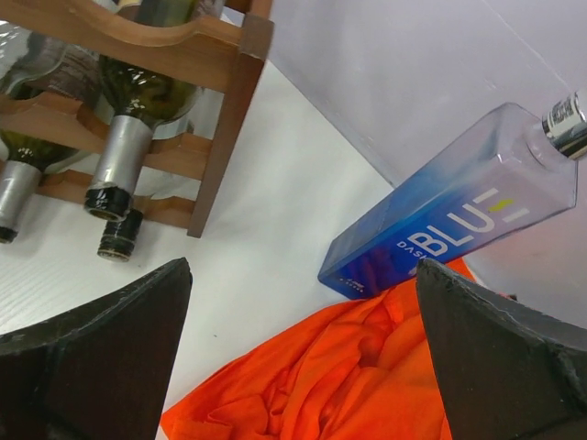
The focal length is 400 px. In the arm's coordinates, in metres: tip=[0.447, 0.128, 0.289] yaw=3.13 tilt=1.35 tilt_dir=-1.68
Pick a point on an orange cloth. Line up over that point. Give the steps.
Orange cloth: pixel (332, 367)
Going straight down, the gripper lands at: (196, 352)
Error right in the picture ≈ 0.116 m
Error up in the picture ≈ -0.015 m
Picture right, in the arm's axes = (cos(yaw), sin(yaw)) = (cos(3.13), sin(3.13)) = (-1.000, 0.012)
Picture up, in the arm's axes = (-sin(yaw), cos(yaw)) = (-0.012, -1.000)
Move = error right × picture right + error up × picture up = 0.116 × (-1.000, 0.012) + (-0.015) × (-0.012, -1.000) = (-0.116, 0.016) m
Goal = tip + move = (0.447, 0.128) + (-0.116, 0.016) = (0.331, 0.144) m
Length of the move = √((-0.116)² + 0.016²) = 0.117 m
Lined up to begin with (within 0.02 m)? 0.117 ≥ 0.02, so no
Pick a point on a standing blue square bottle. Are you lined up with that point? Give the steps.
Standing blue square bottle: pixel (451, 225)
Going straight down, the gripper lands at: (196, 352)
Error right in the picture ≈ 0.142 m
Error up in the picture ≈ 0.070 m
Picture right, in the arm's axes = (cos(yaw), sin(yaw)) = (cos(3.13), sin(3.13)) = (-1.000, 0.012)
Picture up, in the arm's axes = (-sin(yaw), cos(yaw)) = (-0.012, -1.000)
Move = error right × picture right + error up × picture up = 0.142 × (-1.000, 0.012) + 0.070 × (-0.012, -1.000) = (-0.143, -0.068) m
Goal = tip + move = (0.447, 0.128) + (-0.143, -0.068) = (0.304, 0.060) m
Length of the move = √((-0.143)² + (-0.068)²) = 0.158 m
Lined up (within 0.02 m)? 0.158 ≥ 0.02, so no
